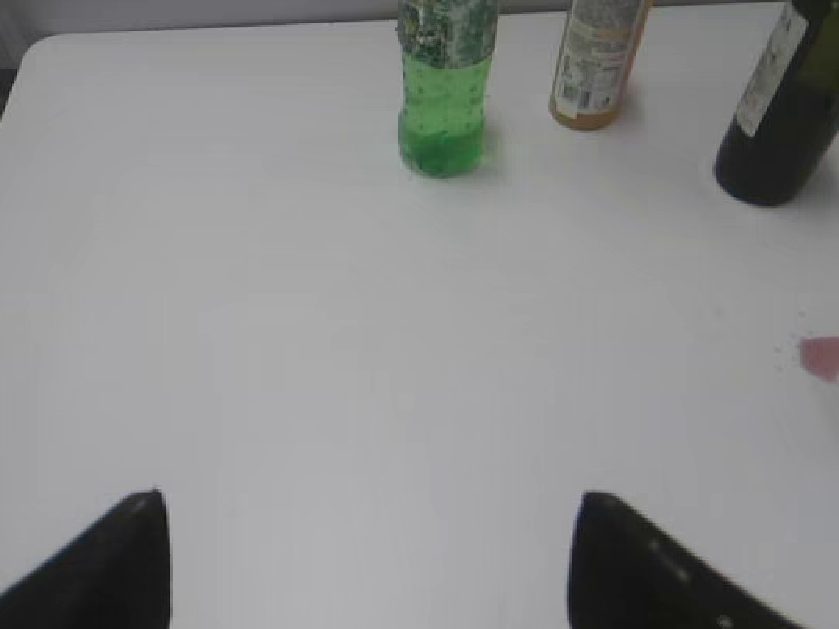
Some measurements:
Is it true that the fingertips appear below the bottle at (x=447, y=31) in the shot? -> Yes.
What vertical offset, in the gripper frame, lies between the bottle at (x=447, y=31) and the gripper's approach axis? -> Up 88 millimeters.
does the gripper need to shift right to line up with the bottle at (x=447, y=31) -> Yes.
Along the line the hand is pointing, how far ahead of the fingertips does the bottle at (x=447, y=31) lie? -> 408 millimeters.
